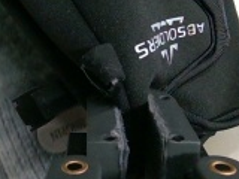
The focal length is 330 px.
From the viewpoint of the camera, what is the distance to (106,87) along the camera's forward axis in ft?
0.299

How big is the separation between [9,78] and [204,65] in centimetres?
9.0

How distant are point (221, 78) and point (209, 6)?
3.1 centimetres

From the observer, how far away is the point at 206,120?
13.4cm

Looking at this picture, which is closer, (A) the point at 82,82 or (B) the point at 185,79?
(A) the point at 82,82

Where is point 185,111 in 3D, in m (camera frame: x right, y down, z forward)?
(0.025, 0.008, 0.127)

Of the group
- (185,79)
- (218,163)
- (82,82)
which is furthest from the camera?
(185,79)

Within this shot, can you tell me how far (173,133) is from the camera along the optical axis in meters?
0.079

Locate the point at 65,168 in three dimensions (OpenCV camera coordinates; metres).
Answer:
(-0.012, 0.017, 0.069)

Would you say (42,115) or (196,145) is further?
(42,115)

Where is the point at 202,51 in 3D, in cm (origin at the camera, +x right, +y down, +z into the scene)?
(3.2, -1.5, 13.0)

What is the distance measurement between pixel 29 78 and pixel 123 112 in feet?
0.257

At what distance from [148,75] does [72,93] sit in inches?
1.01

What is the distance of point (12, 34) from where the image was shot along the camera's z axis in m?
0.158

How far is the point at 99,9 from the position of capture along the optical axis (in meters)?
0.092

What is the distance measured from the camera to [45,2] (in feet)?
0.286

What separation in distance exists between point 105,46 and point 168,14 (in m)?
0.032

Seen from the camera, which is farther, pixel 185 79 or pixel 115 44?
pixel 185 79

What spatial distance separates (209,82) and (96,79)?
6.3 cm

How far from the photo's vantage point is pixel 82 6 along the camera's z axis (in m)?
0.090

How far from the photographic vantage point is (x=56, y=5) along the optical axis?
88 millimetres

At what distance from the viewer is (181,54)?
4.71 inches

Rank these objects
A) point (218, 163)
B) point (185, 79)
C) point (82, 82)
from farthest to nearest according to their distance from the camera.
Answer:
point (185, 79), point (82, 82), point (218, 163)
